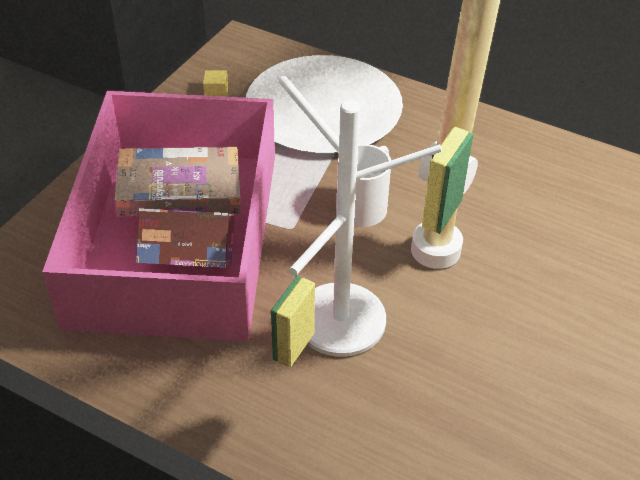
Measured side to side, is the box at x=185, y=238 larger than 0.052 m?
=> yes
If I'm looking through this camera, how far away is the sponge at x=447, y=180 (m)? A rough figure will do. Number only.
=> 1.1
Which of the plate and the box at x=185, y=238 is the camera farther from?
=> plate
